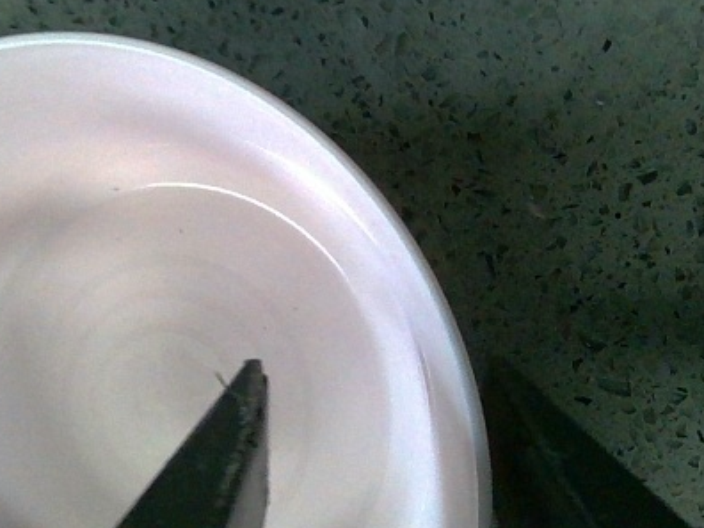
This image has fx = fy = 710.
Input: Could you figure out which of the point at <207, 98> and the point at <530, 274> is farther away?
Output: The point at <530, 274> is the farther one.
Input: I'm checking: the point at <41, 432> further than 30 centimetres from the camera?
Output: no
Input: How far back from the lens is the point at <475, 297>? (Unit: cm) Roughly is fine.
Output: The point at <475, 297> sits about 12 centimetres away.
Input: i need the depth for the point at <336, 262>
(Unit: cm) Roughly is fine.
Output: 13 centimetres or so.
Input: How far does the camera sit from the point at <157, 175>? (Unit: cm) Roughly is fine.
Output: 13 centimetres or so.
